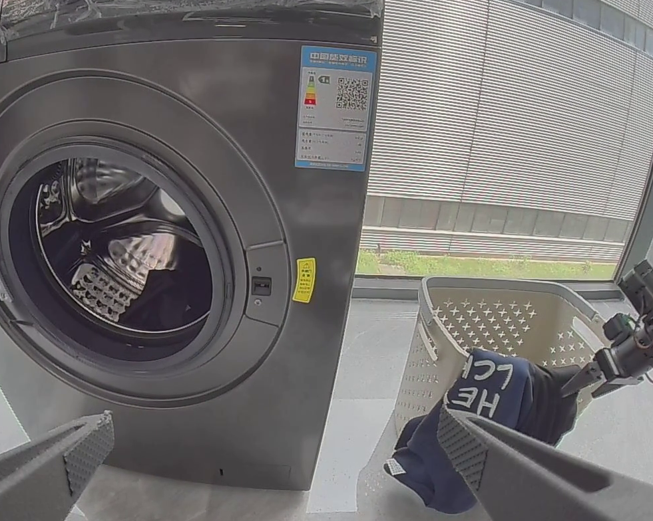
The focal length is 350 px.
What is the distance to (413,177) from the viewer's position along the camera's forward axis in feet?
3.78

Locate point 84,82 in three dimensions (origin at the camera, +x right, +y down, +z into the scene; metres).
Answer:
(-0.229, -0.174, 0.257)

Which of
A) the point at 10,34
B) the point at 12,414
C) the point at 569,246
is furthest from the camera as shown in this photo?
the point at 569,246

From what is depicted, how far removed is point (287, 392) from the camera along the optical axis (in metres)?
0.45

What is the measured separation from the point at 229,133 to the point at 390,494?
0.69 metres

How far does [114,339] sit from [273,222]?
0.34 meters

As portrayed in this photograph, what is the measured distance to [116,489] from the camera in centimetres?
51.1

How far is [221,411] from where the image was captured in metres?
0.46

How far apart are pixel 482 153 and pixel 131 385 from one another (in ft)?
4.00

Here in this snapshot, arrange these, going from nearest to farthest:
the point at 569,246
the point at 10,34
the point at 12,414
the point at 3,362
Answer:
the point at 10,34 → the point at 3,362 → the point at 12,414 → the point at 569,246

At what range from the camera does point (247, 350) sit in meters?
0.42

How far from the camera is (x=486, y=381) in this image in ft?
1.54

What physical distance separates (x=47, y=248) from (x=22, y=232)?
0.06 metres

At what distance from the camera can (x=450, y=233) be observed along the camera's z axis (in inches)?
49.99

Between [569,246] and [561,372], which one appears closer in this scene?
[561,372]

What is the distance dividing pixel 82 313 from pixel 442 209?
1.15 m

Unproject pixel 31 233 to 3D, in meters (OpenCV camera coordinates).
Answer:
(-0.412, -0.035, 0.378)

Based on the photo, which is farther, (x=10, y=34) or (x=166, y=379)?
(x=166, y=379)

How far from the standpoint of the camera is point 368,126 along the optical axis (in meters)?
0.30

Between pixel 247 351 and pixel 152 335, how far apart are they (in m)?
0.18

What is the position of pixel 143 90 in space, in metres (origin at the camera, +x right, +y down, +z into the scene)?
(-0.165, -0.159, 0.268)

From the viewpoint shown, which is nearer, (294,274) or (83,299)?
(294,274)

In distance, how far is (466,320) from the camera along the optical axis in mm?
742
